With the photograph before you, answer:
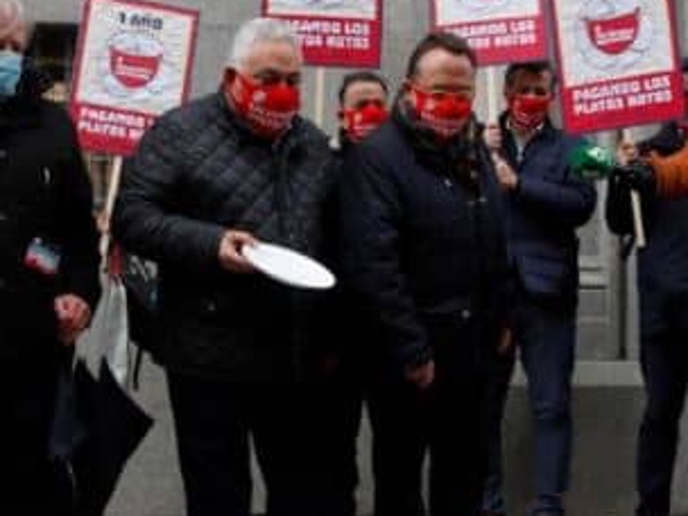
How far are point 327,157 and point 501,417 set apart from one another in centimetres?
234

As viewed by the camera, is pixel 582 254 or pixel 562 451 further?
pixel 582 254

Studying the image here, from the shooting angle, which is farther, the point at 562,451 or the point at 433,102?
the point at 562,451

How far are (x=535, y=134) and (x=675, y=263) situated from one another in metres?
0.81

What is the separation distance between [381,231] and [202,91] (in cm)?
318

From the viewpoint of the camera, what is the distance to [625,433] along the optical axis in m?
6.86

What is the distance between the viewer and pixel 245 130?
4471mm

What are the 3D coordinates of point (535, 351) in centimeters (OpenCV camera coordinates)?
(84, 41, 617)

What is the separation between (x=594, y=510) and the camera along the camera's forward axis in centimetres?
683

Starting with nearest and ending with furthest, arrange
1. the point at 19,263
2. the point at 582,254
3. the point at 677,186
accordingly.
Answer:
the point at 19,263
the point at 677,186
the point at 582,254

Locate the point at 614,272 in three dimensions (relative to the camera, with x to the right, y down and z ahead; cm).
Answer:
(140, 8, 733)

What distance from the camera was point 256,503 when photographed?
22.8ft

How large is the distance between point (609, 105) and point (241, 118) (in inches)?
85.2

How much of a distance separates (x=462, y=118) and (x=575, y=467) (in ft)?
8.77

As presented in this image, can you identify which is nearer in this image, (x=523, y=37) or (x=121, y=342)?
(x=121, y=342)

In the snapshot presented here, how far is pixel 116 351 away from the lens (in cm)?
457

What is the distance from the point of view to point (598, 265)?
23.9ft

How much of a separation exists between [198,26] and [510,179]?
6.46ft

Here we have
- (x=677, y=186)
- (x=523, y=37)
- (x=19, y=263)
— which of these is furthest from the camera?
(x=523, y=37)

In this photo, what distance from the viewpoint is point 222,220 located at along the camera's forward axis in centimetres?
437

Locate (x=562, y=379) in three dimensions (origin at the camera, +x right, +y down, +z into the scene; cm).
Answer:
(96, 53, 620)

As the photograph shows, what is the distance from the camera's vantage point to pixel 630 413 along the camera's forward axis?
6.86 metres

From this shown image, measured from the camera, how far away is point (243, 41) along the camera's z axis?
4492mm
